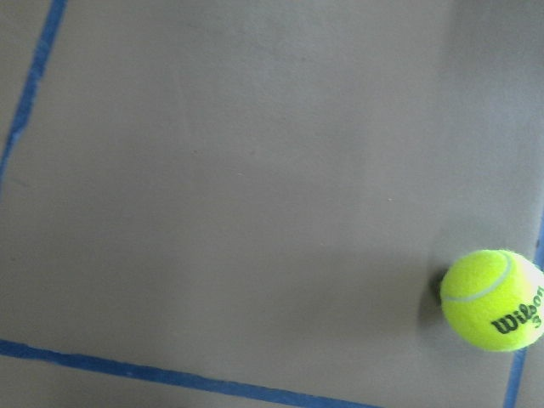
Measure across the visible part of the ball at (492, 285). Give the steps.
True size: about 6.6 cm
Endpoints: (492, 250), (492, 350)
Size in pixels = 350 - 250 = 100 px
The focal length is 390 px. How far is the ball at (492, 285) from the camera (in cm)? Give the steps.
Distance = focal length * true size / size in pixels = 390 * 6.6 / 100 = 25.7 cm
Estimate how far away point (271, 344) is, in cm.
28.4
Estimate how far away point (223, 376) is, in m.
0.278
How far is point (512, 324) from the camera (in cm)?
24.4
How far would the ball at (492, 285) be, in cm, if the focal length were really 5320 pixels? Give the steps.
Distance = focal length * true size / size in pixels = 5320 * 6.6 / 100 = 351.1 cm
